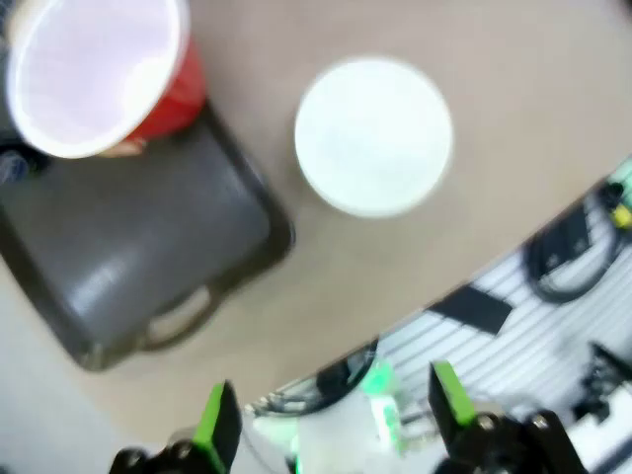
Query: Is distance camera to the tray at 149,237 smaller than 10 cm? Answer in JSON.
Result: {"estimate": false}
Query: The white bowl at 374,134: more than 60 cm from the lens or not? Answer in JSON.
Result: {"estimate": false}
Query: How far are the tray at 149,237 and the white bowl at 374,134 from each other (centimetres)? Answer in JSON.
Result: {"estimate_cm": 21.1}
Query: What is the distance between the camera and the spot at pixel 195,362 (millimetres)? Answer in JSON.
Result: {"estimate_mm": 338}
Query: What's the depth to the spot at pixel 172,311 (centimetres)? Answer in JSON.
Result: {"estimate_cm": 31.9}
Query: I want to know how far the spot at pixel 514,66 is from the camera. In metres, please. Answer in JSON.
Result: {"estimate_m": 0.270}
